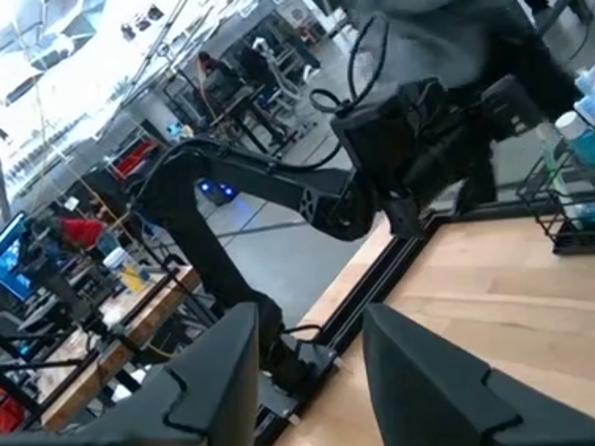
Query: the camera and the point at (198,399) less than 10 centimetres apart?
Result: Yes.
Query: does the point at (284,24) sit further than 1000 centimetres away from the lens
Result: No.
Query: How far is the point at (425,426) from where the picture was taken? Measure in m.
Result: 0.076 metres.
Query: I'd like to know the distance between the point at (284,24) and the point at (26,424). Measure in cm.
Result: 445.9 centimetres.
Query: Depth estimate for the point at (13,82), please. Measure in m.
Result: 4.684 metres.
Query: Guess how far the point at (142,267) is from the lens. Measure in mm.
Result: 2410 millimetres.
